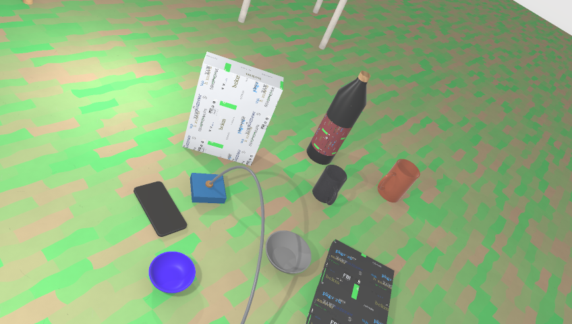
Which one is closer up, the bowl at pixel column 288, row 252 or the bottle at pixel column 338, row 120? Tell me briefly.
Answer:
Should be the bowl.
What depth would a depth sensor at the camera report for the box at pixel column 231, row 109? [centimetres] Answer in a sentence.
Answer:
I'd estimate 98.4 cm.
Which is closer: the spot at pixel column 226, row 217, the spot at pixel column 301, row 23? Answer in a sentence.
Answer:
Pretty sure it's the spot at pixel column 226, row 217.
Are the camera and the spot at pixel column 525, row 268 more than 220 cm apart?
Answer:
no
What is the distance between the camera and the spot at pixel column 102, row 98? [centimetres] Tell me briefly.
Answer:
Estimated at 109.5 cm.
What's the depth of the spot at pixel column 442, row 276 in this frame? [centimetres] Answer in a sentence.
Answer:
That's 108.1 cm.
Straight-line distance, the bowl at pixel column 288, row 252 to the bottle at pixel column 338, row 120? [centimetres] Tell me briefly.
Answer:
~39.8 cm
